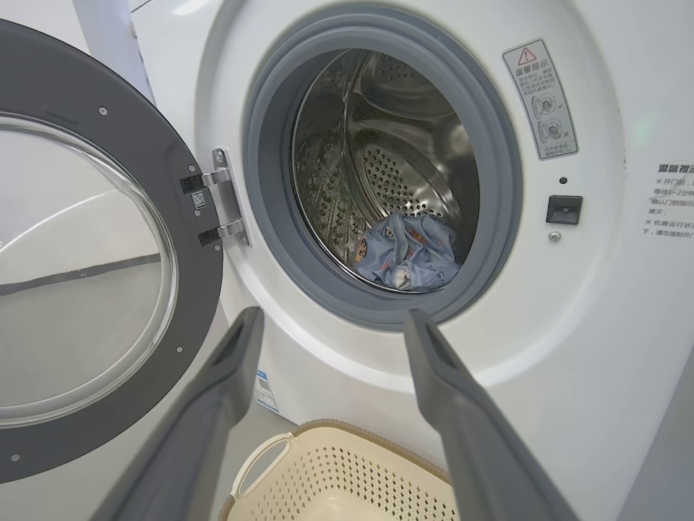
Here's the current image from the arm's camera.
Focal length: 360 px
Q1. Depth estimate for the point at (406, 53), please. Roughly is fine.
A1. That's 28 cm.

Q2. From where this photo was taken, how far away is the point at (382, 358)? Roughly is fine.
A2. 45 cm or so.

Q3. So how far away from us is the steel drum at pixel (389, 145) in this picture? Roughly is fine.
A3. It's about 66 cm away.

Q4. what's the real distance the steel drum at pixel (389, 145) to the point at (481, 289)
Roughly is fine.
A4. It comes to 41 cm.

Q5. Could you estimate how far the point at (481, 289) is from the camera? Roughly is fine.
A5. It's roughly 34 cm from the lens.

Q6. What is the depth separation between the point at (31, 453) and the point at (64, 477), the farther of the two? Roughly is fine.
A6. Around 24 cm, I think.

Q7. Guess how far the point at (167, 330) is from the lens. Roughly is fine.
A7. Depth: 47 cm.

